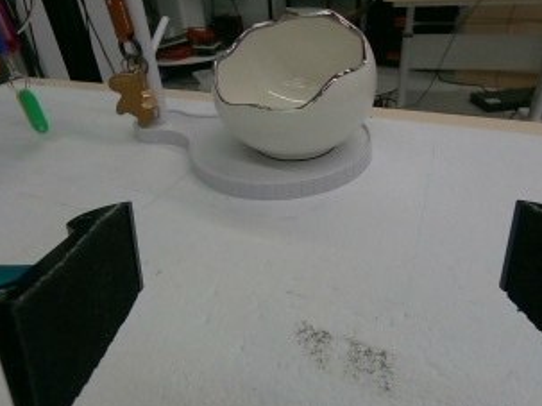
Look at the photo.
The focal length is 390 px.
the white bowl at pixel 294,76 z distance from camera: 14.2 in
distance from camera to the surface at 496,24: 71.2 in
distance from camera to the surface at 387,376: 7.0 in
the surface at 331,109 z-depth: 10.9 in
the surface at 465,194 depth estimate: 11.5 in
